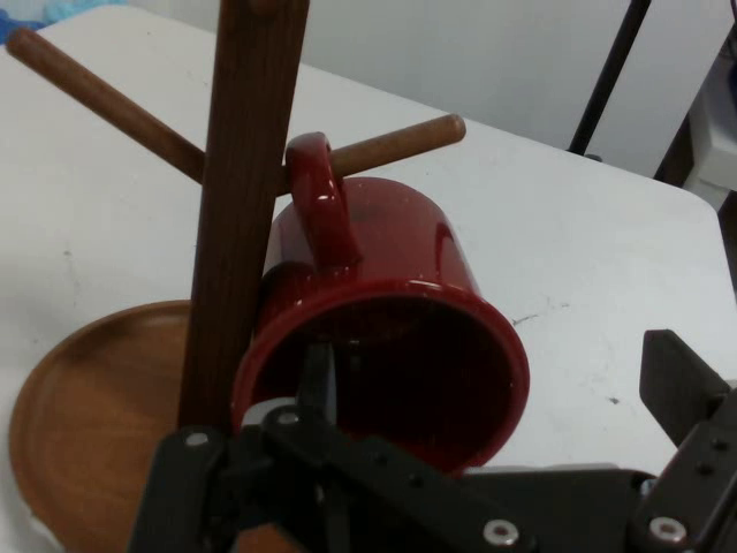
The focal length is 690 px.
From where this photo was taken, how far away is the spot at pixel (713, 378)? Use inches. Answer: 6.0 in
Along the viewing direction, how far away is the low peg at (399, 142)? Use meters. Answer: 0.223 m
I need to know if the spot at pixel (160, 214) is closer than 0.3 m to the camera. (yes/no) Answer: no
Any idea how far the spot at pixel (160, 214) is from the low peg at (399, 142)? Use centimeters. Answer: 25.9 cm
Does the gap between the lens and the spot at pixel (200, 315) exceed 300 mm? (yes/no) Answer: no
